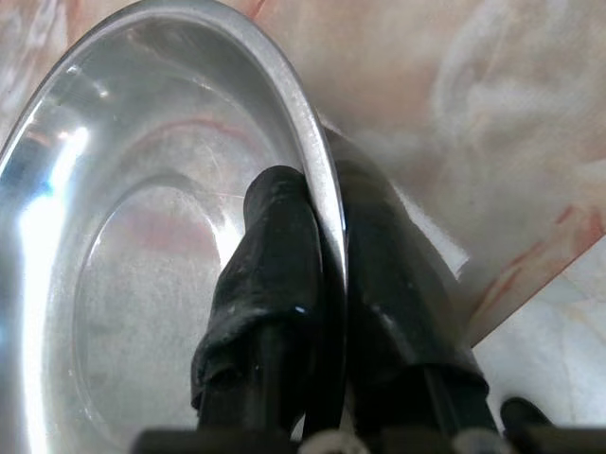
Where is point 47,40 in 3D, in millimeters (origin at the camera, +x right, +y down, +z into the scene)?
(-139, -100, 208)

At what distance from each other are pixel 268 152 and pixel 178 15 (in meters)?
0.044

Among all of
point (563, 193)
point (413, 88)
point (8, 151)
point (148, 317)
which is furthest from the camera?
point (8, 151)

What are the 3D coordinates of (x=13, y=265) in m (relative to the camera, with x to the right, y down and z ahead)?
(-0.134, 0.020, 0.177)

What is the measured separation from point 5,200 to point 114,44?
0.095 metres

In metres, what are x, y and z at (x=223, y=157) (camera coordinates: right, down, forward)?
(-0.027, -0.022, 0.131)

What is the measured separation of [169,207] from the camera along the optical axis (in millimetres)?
145

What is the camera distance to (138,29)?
0.123m

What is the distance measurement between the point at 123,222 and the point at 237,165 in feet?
0.225

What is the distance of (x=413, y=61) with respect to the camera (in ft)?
0.379

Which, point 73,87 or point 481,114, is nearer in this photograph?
point 481,114

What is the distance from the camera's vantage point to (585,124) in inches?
3.62

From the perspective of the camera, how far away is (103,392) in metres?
0.148

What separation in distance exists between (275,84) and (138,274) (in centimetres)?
10.3

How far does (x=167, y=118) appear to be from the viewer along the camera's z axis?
14.9cm

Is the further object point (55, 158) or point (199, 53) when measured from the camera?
point (55, 158)

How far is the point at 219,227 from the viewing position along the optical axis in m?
0.127

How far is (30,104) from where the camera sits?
0.162 metres

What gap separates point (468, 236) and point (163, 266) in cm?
10.3

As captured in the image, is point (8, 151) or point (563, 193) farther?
point (8, 151)

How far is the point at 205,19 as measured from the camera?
0.323ft

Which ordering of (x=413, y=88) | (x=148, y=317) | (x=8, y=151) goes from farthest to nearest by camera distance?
1. (x=8, y=151)
2. (x=148, y=317)
3. (x=413, y=88)
